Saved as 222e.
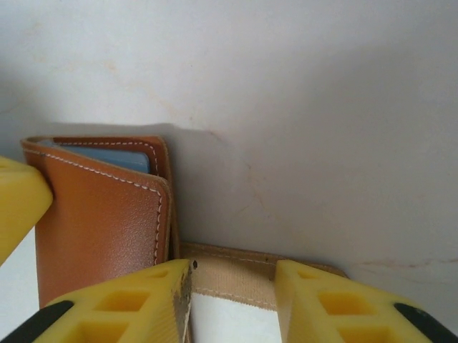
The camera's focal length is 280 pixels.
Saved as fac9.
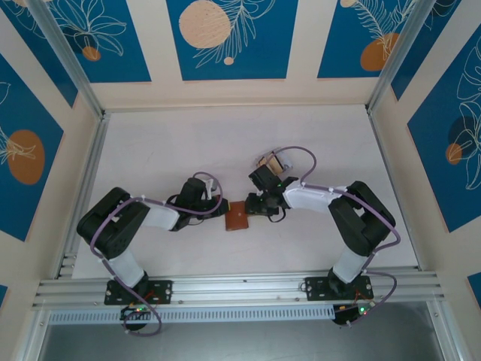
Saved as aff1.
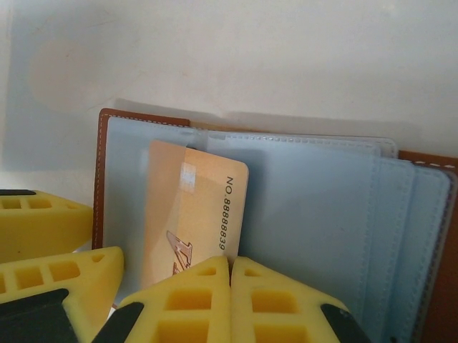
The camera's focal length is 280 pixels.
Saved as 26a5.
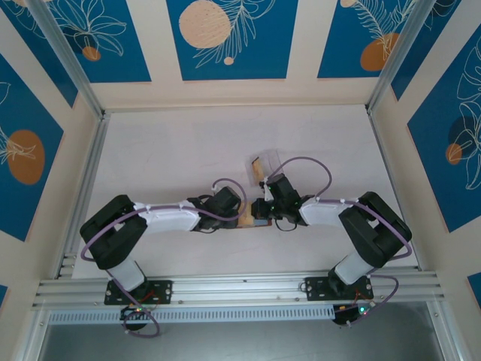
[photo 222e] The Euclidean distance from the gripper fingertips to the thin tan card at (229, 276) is 0.8 cm.
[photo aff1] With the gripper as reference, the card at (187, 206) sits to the left.
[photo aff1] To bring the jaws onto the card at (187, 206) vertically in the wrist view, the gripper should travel 1.2 cm up.
